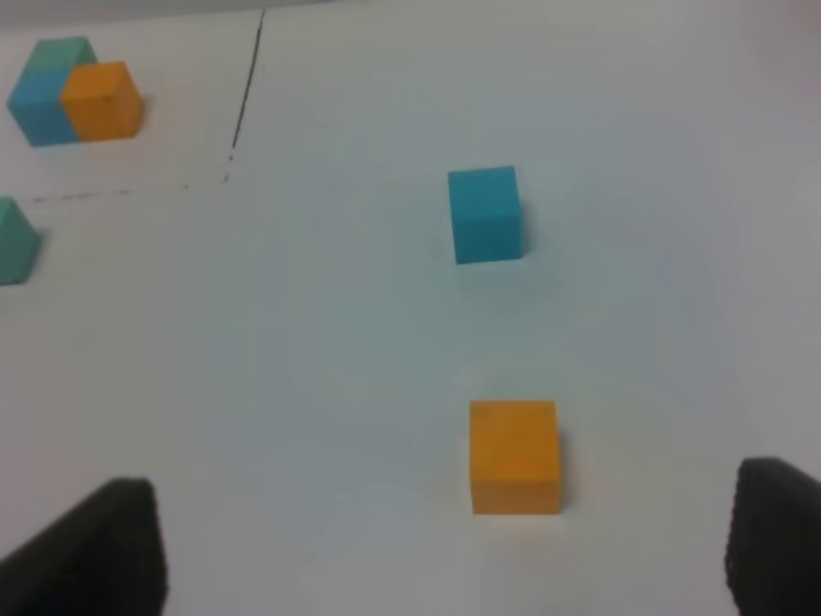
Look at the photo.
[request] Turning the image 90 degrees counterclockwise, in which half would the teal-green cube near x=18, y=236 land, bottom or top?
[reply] bottom
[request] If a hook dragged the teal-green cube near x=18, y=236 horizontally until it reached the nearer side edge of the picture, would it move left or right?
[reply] left
